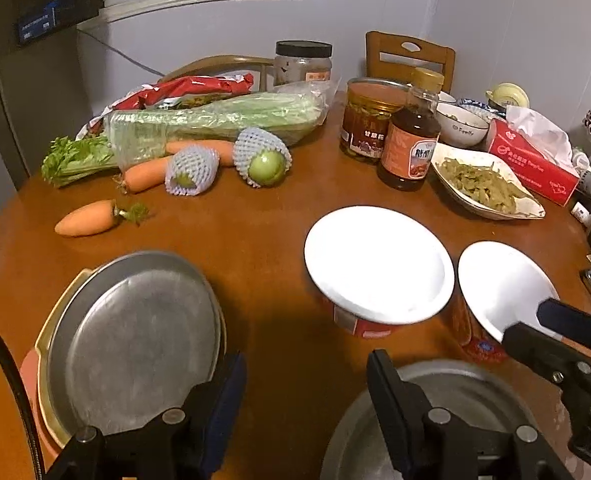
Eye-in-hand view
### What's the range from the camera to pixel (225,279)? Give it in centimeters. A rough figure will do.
About 25 cm.

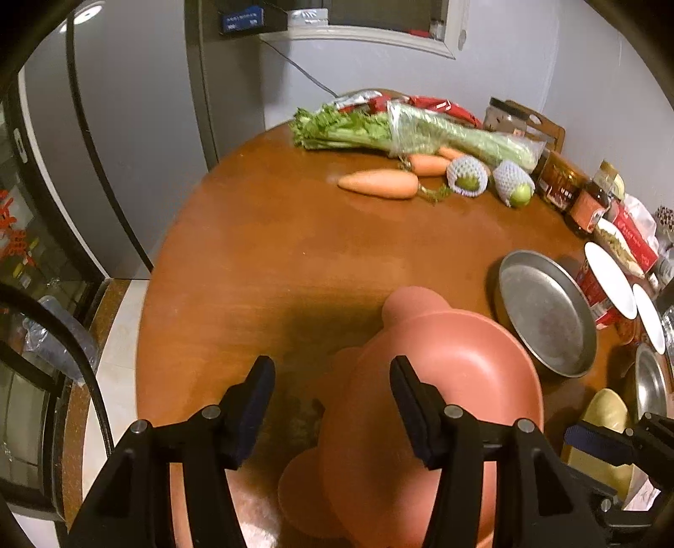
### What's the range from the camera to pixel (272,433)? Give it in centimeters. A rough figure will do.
About 13 cm.

